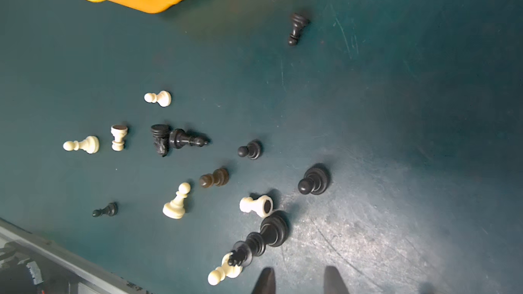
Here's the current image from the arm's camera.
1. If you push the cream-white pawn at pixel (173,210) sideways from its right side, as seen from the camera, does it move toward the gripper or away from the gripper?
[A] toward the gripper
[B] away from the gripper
[B]
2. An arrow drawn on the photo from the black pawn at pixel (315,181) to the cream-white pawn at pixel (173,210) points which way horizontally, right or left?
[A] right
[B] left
[B]
